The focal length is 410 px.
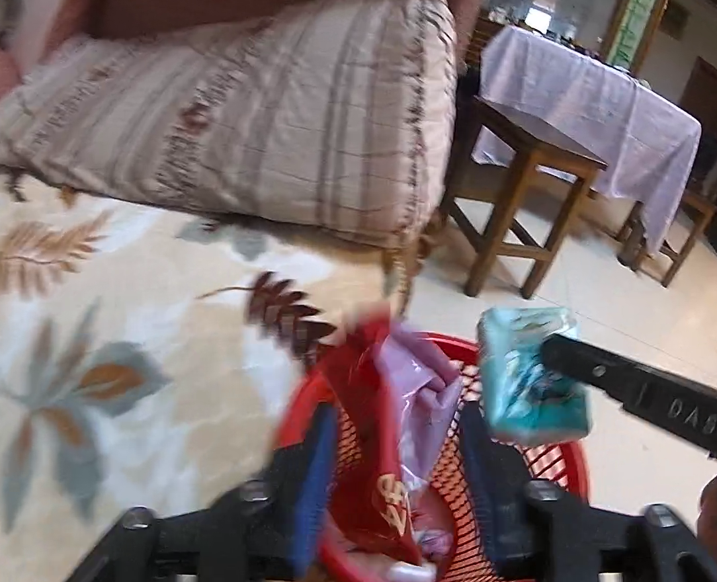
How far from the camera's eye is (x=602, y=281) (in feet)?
4.58

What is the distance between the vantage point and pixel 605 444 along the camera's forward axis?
0.79 metres

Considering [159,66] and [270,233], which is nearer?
[270,233]

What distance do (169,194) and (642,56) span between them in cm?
304.9

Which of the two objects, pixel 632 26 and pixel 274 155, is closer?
pixel 274 155

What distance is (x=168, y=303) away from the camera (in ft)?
0.97

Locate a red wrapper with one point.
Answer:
(388, 502)

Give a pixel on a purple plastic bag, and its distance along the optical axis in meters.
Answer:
(421, 391), 0.115 meters

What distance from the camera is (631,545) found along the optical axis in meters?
0.05

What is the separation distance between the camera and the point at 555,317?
20.2 cm

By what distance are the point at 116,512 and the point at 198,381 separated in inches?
4.20

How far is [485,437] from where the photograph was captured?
97 mm

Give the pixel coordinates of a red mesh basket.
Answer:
(560, 463)

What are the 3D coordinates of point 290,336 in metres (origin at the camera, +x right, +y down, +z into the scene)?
(-0.052, 0.034, 0.308)

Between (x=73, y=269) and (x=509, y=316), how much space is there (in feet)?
1.18

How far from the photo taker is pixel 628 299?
53.03 inches

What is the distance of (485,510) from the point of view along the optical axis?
0.240 feet

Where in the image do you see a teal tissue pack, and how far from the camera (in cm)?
(526,391), 18.3 cm

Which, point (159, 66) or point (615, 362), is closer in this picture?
point (615, 362)

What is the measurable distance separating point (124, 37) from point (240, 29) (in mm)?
293

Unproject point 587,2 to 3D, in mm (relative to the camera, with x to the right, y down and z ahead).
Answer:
(1799, -2442, 2336)
